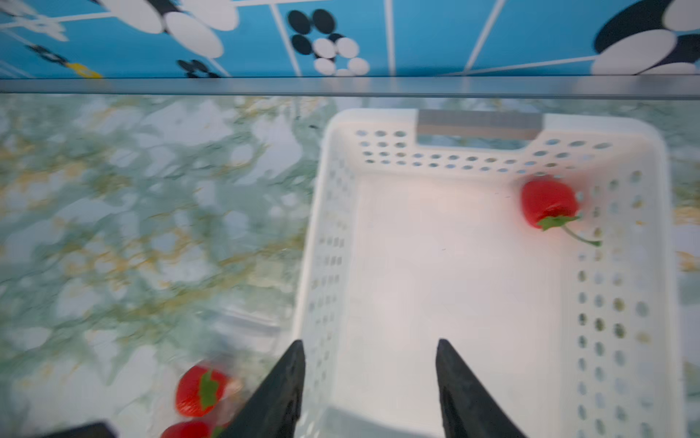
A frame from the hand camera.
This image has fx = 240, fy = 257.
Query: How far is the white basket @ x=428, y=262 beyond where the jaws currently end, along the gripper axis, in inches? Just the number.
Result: 4.8
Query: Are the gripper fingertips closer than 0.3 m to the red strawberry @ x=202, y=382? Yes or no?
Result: Yes.
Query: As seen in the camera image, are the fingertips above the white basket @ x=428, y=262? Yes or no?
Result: No.
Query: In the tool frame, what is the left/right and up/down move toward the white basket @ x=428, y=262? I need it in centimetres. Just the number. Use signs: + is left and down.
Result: [-5.9, 5.0]
